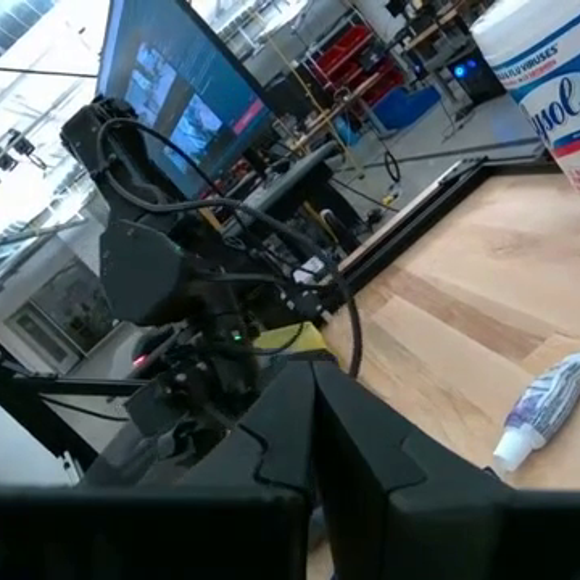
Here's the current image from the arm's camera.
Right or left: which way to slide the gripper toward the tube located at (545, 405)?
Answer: Right.
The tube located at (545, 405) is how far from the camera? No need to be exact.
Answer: 321 mm.
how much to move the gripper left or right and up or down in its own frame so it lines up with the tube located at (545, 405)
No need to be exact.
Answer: 165 mm to the right, 122 mm down.
